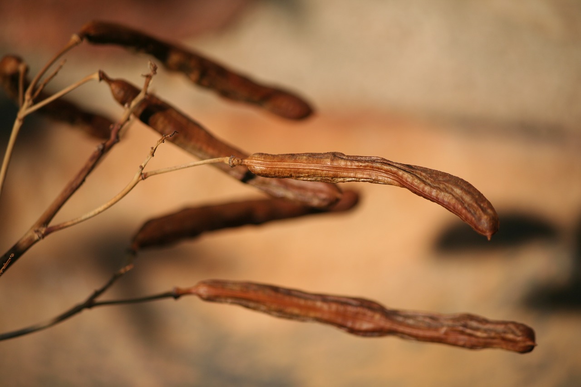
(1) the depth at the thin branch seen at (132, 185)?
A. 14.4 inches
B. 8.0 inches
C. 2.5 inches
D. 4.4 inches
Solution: B
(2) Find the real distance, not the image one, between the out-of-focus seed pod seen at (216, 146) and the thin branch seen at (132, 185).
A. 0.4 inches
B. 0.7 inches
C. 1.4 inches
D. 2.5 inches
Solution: C
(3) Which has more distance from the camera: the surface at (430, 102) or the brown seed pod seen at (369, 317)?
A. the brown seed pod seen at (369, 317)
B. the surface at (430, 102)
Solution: B
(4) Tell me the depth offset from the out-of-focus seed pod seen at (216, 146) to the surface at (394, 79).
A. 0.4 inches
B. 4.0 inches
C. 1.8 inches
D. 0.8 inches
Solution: B
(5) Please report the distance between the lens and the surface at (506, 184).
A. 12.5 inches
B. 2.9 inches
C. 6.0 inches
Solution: A
